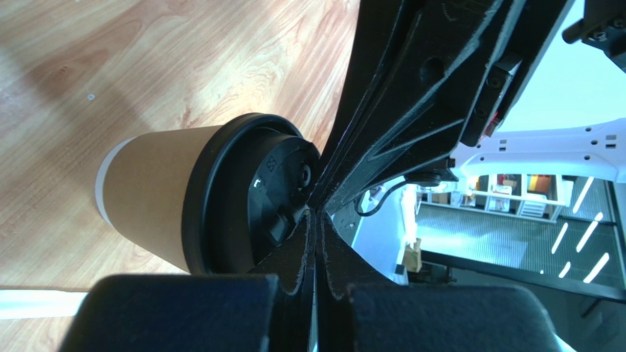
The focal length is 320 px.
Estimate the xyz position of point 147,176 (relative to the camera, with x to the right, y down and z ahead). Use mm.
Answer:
(-75, -1, 139)

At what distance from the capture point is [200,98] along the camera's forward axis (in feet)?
0.73

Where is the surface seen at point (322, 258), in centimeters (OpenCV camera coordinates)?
(0.1, 2.2, 8.9)

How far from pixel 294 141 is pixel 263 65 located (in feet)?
0.54

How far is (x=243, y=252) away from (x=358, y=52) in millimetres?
90

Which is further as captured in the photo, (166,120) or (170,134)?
(166,120)

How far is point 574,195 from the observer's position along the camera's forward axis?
376.1 centimetres

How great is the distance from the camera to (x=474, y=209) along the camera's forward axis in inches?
168.68

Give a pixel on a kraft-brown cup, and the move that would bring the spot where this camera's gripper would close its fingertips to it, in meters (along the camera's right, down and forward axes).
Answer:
(151, 201), offset (-0.070, -0.009, -0.015)

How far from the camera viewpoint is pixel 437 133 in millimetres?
160

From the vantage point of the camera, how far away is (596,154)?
349 mm

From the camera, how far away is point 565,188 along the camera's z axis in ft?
12.48

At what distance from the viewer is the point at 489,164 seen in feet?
1.37

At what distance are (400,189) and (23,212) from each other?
76.9 cm

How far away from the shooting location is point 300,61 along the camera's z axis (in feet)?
1.10

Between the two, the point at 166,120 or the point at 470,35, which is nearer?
the point at 470,35

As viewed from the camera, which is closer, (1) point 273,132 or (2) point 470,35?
(2) point 470,35

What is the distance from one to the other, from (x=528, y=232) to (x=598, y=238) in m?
0.67

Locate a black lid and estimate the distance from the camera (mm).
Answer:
(245, 198), 119 mm
